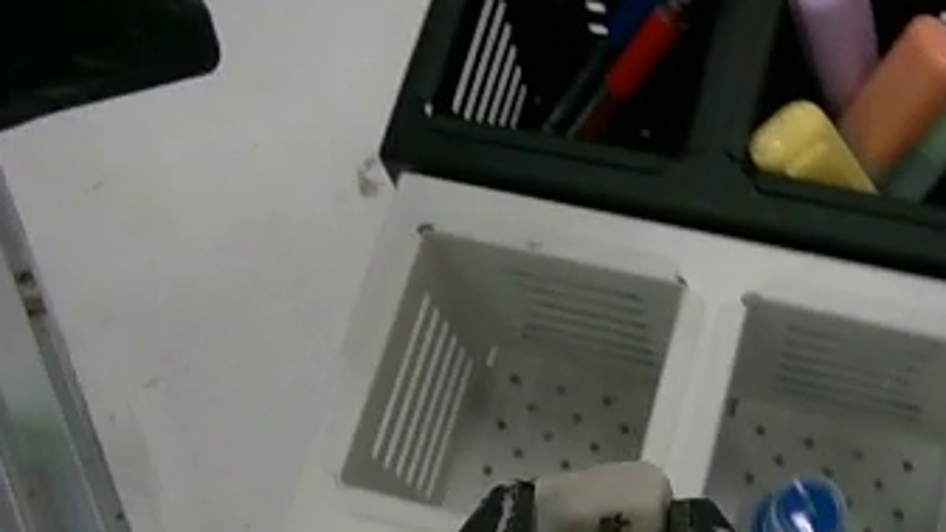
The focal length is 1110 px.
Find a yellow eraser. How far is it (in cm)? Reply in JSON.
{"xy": [801, 147], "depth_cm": 30.3}
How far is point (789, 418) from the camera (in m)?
0.387
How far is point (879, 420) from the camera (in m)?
0.370
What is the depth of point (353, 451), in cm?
28.9
